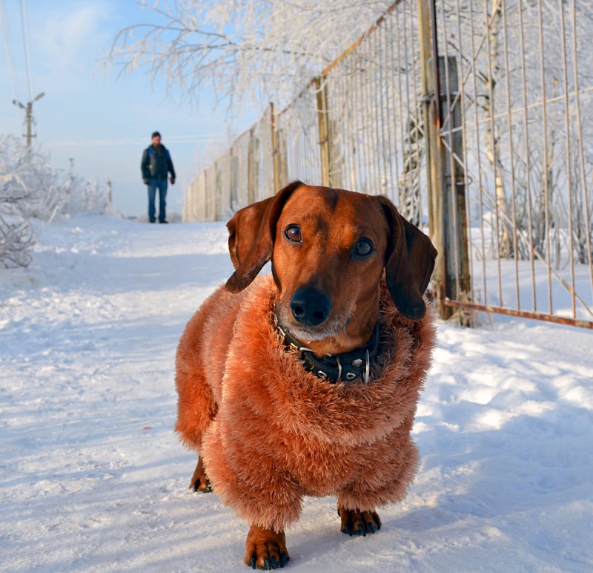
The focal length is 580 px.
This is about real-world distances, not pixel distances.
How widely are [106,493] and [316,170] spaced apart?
22.0 feet

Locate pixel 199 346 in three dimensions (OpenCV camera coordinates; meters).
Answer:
(-0.43, 0.26, 2.56)

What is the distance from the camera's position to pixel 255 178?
17.2 m

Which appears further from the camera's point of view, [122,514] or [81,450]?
[81,450]

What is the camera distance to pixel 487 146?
7867mm

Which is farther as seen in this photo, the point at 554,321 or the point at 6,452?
the point at 554,321

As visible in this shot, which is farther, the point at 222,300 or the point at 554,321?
the point at 554,321

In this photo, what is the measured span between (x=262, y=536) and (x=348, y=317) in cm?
74

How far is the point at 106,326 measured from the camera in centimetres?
542

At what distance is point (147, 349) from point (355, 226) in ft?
10.5

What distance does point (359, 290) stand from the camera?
189cm

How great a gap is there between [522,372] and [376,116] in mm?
3183

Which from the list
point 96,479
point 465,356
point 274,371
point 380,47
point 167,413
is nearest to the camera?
point 274,371

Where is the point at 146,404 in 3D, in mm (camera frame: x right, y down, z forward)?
(-885, 697, 3420)

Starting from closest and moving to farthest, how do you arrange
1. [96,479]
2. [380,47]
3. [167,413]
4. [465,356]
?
[96,479] < [167,413] < [465,356] < [380,47]

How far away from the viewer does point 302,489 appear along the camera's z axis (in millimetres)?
1860

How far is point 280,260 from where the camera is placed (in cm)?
198

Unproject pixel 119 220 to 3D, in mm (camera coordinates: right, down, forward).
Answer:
(-5073, -1904, 16641)

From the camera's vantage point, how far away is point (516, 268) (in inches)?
167

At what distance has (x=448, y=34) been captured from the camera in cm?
809

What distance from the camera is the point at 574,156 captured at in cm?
686

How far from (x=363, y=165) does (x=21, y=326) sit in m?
3.74

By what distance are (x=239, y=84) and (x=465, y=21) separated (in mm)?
3514
